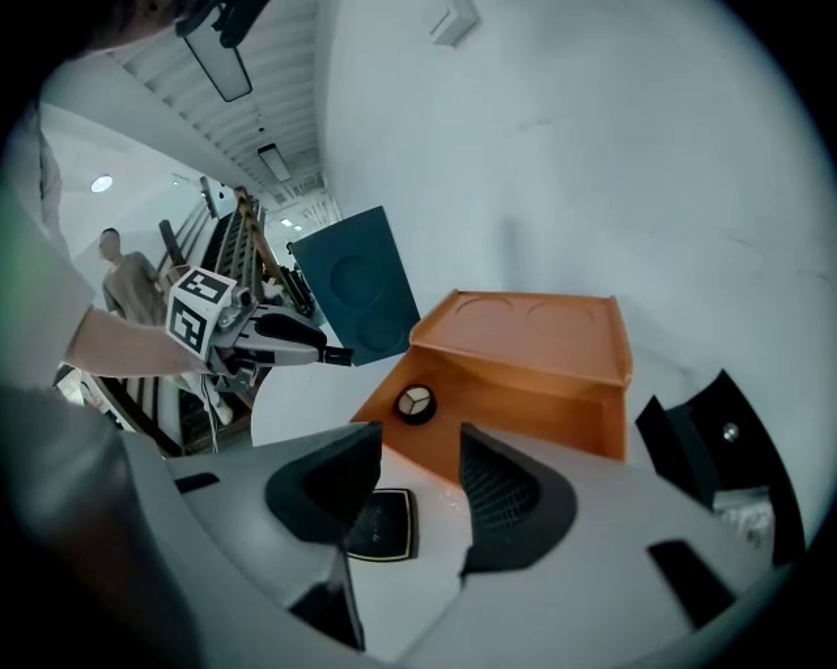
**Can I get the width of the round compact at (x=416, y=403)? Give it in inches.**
The true width of the round compact at (x=416, y=403) is 1.8 inches.

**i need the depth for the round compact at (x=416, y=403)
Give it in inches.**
From where the picture was taken, the round compact at (x=416, y=403) is about 9.2 inches away.

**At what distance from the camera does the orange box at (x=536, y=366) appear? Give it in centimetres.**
Measured from the camera, the orange box at (x=536, y=366) is 17.0 centimetres away.

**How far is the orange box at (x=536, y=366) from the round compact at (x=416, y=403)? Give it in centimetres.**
The estimated distance from the round compact at (x=416, y=403) to the orange box at (x=536, y=366) is 14.2 centimetres.

